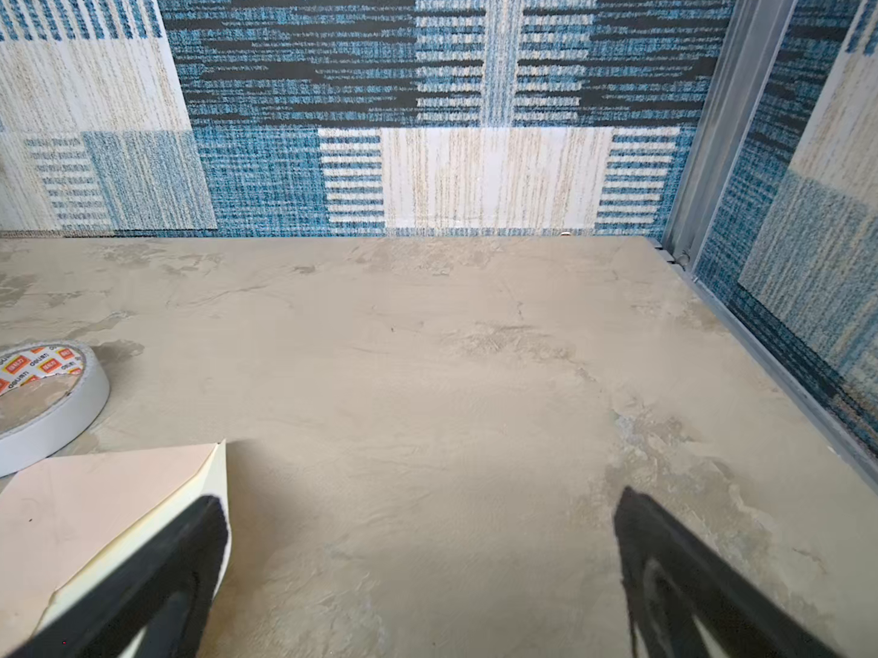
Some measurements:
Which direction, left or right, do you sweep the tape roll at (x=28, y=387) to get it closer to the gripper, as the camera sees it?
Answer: right
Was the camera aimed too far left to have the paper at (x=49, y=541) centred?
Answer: no
